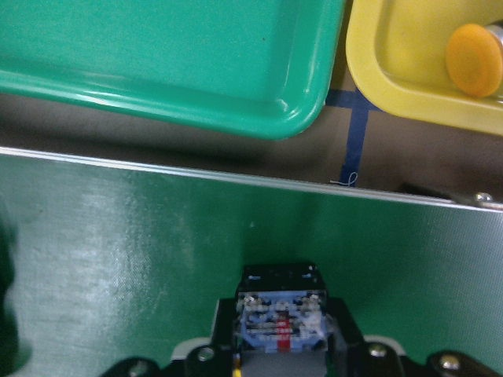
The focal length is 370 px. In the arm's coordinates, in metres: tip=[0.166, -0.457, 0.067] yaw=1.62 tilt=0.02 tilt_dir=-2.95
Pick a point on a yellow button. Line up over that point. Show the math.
Yellow button: at (474, 53)
Spot straight below the gripper: (280, 320)
Offset right in the picture: about 0.103 m
Offset up in the picture: about 0.122 m
Picture right, in the arm's axes = (cos(yaw), sin(yaw)) = (cos(1.62), sin(1.62)) = (-0.049, 0.999)
Picture up, in the arm's axes = (-sin(yaw), cos(yaw)) = (-0.999, -0.049)
Move = offset right * picture right + offset up * picture up = 0.103 * (-0.049, 0.999) + 0.122 * (-0.999, -0.049) = (-0.127, 0.097) m
Target = tip + move = (0.166, -0.457) + (-0.127, 0.097) = (0.039, -0.360) m
Length of the move = sqrt((-0.127)^2 + 0.097^2) = 0.160 m
Lined up to begin with (within 0.02 m)? 0.160 >= 0.02, so no
